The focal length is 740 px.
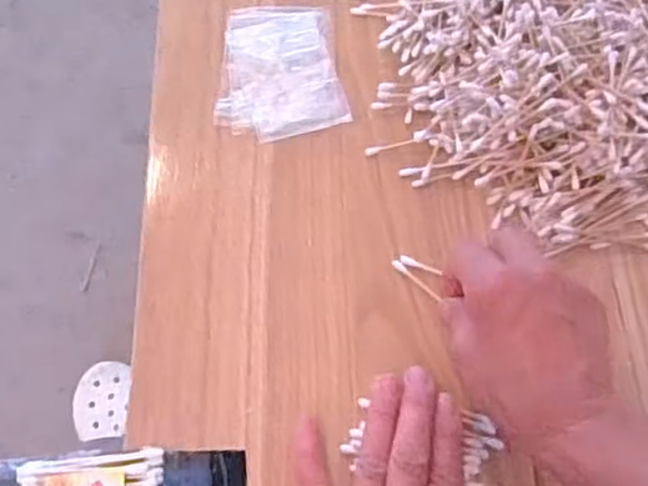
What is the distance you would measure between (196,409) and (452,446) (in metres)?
0.145

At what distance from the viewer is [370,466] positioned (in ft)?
1.319

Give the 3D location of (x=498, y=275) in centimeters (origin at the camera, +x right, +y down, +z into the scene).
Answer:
(8.8, 1.6, 37.8)

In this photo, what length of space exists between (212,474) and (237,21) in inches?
12.44

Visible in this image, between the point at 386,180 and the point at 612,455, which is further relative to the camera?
the point at 386,180

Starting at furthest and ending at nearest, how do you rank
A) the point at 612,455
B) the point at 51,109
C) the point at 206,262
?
the point at 51,109, the point at 206,262, the point at 612,455

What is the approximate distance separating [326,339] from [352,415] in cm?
4.7

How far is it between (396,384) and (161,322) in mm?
144

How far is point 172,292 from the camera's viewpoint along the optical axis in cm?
46.0

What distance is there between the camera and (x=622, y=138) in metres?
0.476

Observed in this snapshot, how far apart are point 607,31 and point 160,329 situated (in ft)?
1.145

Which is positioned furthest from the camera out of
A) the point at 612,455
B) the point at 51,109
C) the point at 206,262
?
the point at 51,109

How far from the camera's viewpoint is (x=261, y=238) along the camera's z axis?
18.76 inches

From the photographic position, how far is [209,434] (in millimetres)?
426

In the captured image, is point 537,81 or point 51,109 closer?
point 537,81

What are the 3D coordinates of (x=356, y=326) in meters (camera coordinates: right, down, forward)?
(0.019, 0.050, 0.456)

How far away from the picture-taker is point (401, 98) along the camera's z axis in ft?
1.679

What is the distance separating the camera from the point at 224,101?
51.0 cm

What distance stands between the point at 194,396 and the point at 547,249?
0.233 m

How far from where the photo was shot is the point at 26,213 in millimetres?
1033

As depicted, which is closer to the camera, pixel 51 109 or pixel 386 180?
pixel 386 180

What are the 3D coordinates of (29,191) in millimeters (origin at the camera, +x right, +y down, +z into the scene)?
(-419, -74, 1048)

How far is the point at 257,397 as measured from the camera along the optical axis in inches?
17.17
